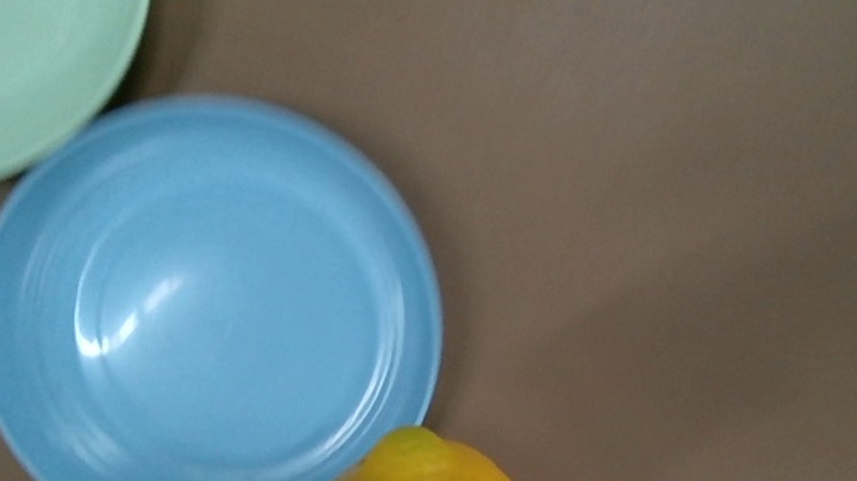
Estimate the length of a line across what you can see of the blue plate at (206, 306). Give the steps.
Physical size ≈ 19.7 cm
Edge pixels: (14, 453), (383, 177)
Size in pixels = √((383 − 14)² + (453 − 177)²) = 461 px
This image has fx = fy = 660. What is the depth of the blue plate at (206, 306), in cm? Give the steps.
Distance = focal length × physical size / size in pixels = 660 × 19.7 / 461 = 28.2 cm
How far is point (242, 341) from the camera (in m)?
0.295
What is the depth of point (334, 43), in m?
0.292
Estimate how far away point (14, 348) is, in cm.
27.7
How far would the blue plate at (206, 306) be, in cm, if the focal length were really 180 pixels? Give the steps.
Distance = focal length × physical size / size in pixels = 180 × 19.7 / 461 = 7.7 cm
